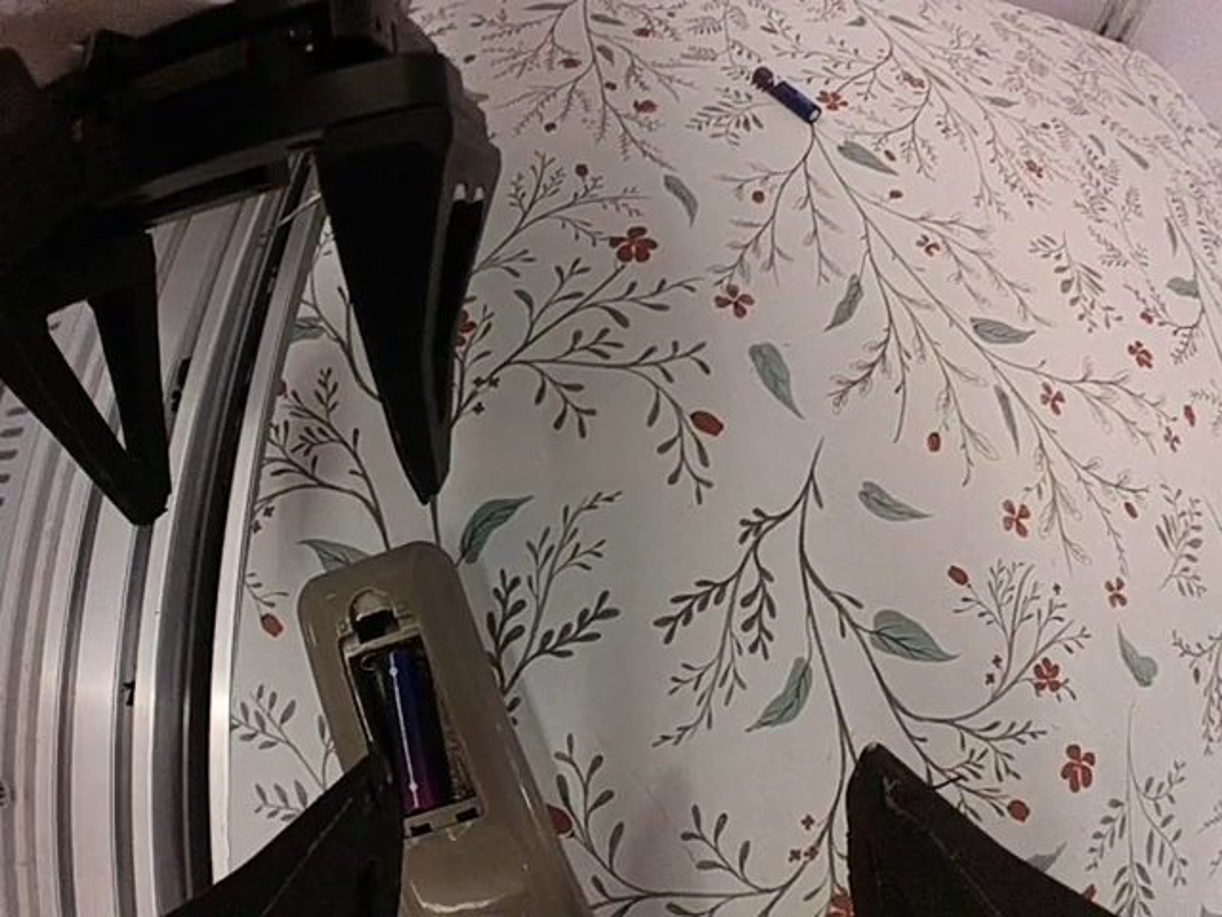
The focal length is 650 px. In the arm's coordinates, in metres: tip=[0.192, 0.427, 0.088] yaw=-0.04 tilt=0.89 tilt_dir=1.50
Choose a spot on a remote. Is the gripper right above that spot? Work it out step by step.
Remote: pixel (411, 767)
Going straight down, the gripper lands at: (611, 769)
Offset right in the picture ≈ -0.051 m
Offset up in the picture ≈ 0.000 m
Picture right, in the arm's axes = (cos(yaw), sin(yaw)) = (cos(-0.04), sin(-0.04)) = (0.999, -0.040)
Picture up, in the arm's axes = (-sin(yaw), cos(yaw)) = (0.040, 0.999)
Move = offset right * picture right + offset up * picture up = -0.051 * (0.999, -0.040) + 0.000 * (0.040, 0.999) = (-0.051, 0.002) m
New position = tip + move = (0.192, 0.427) + (-0.051, 0.002) = (0.141, 0.429) m
Distance to move = sqrt((-0.051)^2 + 0.002^2) = 0.051 m
Lined up (within 0.02 m)? 0.051 >= 0.02, so no
